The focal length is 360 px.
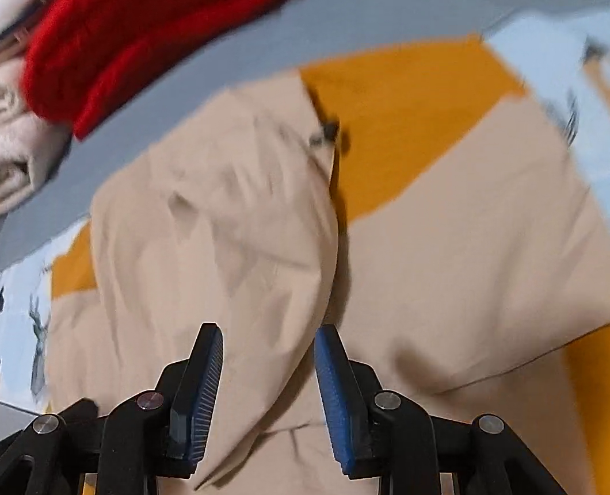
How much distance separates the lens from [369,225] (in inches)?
9.70

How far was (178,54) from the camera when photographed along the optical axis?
539 millimetres

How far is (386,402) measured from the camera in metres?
0.079

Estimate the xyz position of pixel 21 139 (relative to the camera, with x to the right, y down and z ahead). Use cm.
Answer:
(-60.6, -23.6, 55.9)

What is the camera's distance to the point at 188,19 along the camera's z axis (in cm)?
47.6

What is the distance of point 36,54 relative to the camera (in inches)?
16.53

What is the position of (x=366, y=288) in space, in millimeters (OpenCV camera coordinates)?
(40, 26, 228)

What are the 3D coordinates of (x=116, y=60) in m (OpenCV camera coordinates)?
(-0.329, -0.338, 0.506)

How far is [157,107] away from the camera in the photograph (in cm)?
51.9

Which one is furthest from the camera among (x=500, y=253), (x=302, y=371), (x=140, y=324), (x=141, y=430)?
(x=140, y=324)

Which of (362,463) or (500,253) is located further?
(500,253)

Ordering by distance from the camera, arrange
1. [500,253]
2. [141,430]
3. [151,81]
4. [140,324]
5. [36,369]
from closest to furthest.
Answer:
[141,430] → [500,253] → [140,324] → [36,369] → [151,81]

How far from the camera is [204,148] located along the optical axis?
0.314m

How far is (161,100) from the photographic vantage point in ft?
1.712

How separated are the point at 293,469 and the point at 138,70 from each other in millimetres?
646

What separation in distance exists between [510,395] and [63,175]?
32.11 inches

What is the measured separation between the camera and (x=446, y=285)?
203 millimetres

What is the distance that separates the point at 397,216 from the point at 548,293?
0.115 metres

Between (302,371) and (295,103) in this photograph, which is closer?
(302,371)

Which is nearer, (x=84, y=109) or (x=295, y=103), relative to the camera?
(x=295, y=103)

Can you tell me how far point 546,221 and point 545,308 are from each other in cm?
5.2

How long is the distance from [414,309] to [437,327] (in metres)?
0.019

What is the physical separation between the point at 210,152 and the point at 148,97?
368mm
